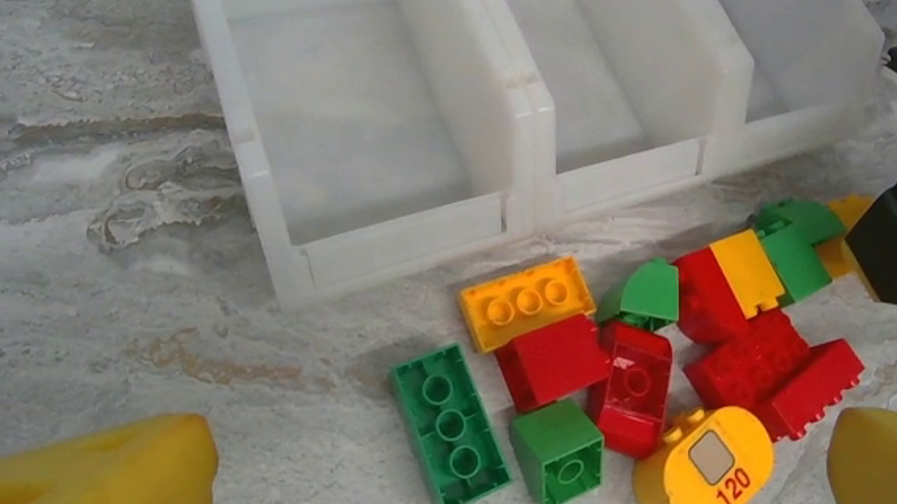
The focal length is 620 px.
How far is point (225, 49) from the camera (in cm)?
24.0
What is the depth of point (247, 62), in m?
0.323
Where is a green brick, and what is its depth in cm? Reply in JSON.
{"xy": [556, 441], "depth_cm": 26.7}
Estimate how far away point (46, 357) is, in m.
0.248
